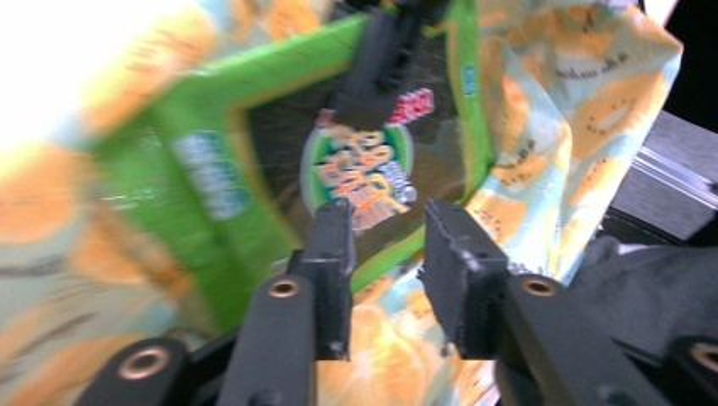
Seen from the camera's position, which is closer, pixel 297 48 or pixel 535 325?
pixel 535 325

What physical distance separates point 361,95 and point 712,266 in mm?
311

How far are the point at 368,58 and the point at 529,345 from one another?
10.4cm

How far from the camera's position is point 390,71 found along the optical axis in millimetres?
133

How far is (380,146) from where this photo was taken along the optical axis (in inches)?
6.23

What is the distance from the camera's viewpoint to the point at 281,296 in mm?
68

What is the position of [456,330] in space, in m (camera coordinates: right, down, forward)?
(0.021, 0.027, 0.078)

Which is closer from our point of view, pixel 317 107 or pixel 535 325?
pixel 535 325

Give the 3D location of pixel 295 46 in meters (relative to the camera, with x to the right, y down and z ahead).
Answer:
(-0.021, -0.053, 0.125)

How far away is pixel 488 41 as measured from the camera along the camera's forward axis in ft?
0.626

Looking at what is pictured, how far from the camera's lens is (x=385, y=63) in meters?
0.131

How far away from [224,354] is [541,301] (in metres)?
0.058

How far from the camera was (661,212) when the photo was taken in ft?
3.373

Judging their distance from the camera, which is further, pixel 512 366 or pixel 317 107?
pixel 317 107

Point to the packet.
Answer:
[254, 144]

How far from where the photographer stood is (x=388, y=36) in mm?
127

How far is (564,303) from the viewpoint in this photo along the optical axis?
0.062 meters
